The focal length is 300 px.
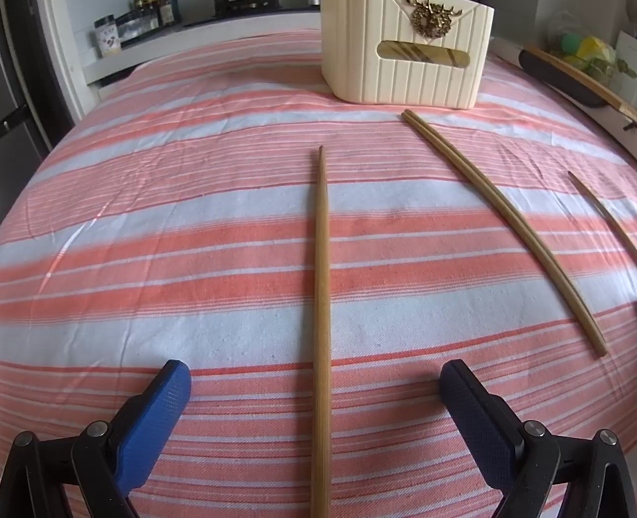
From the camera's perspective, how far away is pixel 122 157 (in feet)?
0.708

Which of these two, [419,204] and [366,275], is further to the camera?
[419,204]

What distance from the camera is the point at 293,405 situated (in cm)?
10.0

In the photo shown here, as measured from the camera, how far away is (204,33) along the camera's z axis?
1.616 feet

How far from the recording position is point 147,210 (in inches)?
6.65

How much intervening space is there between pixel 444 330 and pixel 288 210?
101 mm

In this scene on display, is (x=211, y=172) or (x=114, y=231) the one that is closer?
(x=114, y=231)

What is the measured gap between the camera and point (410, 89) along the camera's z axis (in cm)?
25.1

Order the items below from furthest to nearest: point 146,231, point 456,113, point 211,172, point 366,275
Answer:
point 456,113 → point 211,172 → point 146,231 → point 366,275

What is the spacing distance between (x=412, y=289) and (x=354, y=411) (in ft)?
0.199

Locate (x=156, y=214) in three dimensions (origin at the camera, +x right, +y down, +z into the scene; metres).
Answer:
(-0.098, -0.028, 0.166)

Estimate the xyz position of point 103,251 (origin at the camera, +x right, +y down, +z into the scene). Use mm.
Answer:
(-128, -7, 149)

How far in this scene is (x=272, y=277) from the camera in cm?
13.6

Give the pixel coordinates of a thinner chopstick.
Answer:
(612, 224)

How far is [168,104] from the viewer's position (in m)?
0.280

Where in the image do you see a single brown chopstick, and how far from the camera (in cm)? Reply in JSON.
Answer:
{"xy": [322, 348], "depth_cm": 11.5}

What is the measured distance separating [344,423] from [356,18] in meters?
0.281

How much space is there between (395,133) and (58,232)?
0.267 metres

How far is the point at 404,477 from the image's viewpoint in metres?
0.082

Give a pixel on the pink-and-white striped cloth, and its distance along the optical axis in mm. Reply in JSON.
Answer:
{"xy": [119, 259], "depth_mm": 145}

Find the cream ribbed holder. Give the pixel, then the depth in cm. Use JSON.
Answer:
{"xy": [405, 67], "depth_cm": 23.3}
